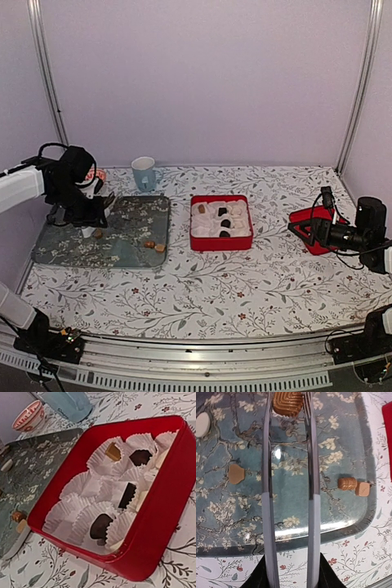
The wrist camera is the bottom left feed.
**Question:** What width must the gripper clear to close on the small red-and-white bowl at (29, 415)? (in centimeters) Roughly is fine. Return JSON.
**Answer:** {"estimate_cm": 10}

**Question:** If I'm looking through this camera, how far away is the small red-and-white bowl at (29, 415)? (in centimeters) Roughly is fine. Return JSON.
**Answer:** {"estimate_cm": 74}

